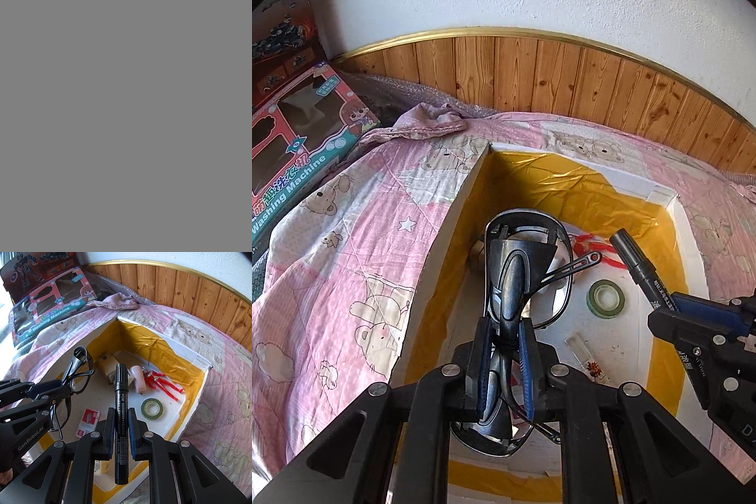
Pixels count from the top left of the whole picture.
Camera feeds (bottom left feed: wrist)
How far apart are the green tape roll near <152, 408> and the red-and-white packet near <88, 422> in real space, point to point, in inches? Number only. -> 5.6
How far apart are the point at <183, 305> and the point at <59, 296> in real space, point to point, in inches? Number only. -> 23.0
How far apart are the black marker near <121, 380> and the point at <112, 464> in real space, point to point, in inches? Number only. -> 7.5
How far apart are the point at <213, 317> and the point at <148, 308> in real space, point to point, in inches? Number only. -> 12.0
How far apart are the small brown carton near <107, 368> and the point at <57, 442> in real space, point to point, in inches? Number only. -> 8.3
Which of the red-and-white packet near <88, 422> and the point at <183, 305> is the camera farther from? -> point at <183, 305>
